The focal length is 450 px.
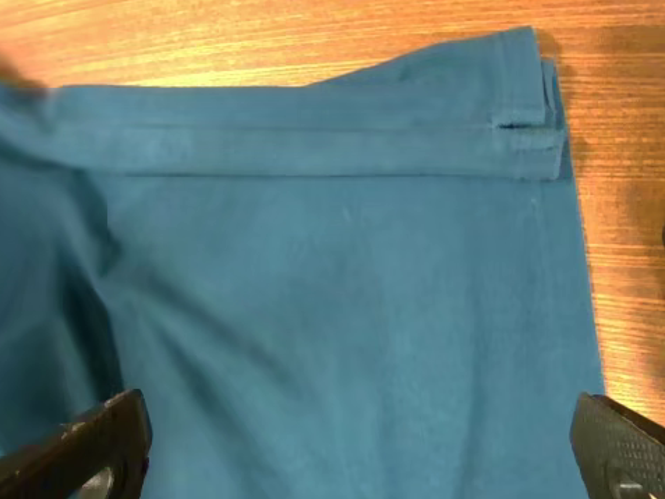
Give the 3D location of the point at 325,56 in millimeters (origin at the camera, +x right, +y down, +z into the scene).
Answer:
(-4, -125, 292)

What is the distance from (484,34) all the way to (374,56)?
6.7 centimetres

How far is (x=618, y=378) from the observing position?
8.60 inches

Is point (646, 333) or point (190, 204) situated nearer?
point (646, 333)

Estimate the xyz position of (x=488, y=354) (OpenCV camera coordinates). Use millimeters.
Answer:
(87, 59, 245)

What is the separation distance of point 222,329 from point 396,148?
168 mm

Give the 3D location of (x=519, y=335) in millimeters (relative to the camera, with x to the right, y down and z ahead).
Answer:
(102, 47, 239)

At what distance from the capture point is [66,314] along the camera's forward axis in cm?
36.2

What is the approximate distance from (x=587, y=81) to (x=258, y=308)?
9.35 inches

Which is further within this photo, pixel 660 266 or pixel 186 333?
pixel 186 333

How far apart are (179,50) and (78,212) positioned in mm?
147

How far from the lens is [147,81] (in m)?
0.351

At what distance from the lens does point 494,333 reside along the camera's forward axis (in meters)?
0.244

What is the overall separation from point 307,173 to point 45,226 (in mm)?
227

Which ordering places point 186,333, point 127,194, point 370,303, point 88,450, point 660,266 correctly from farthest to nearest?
point 127,194 > point 186,333 > point 370,303 > point 660,266 > point 88,450

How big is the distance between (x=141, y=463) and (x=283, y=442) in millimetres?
212

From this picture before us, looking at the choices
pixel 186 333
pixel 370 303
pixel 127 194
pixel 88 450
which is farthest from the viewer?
pixel 127 194

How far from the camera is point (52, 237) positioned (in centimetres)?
37.2

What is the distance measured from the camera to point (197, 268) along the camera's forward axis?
0.325 meters

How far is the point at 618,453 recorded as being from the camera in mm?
75

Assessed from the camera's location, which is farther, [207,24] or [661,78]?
[207,24]

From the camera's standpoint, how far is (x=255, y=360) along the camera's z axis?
0.304m

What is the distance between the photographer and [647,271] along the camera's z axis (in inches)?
8.47
